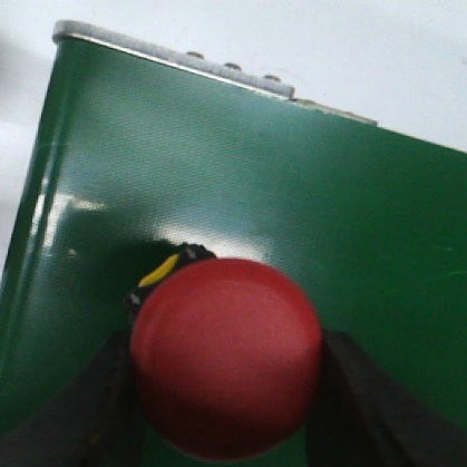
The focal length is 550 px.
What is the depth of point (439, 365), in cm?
20.2
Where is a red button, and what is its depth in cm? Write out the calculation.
Position in the image: (226, 337)
Opposite edges: (208, 259), (251, 455)
Span in the image = √((251 - 208)² + (455 - 259)²) = 201 px
Physical span ≈ 3.8 cm
Depth = focal length × physical span / span in the image = 550 × 3.8 / 201 = 10.4 cm
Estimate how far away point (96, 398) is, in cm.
8.4
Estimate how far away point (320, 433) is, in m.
0.104
